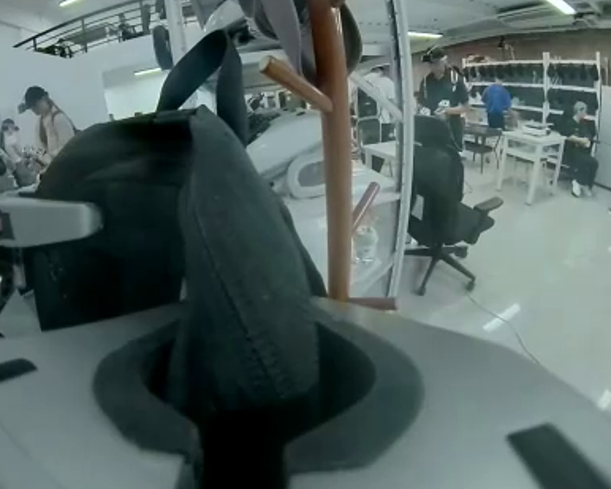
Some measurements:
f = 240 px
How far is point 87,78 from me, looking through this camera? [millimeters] 1966 millimeters.
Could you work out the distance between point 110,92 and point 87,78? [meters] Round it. About 0.53 meters apart.
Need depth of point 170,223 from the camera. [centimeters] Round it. Its depth is about 12 centimeters.
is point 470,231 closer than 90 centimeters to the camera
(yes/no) No
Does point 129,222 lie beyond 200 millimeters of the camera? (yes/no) No
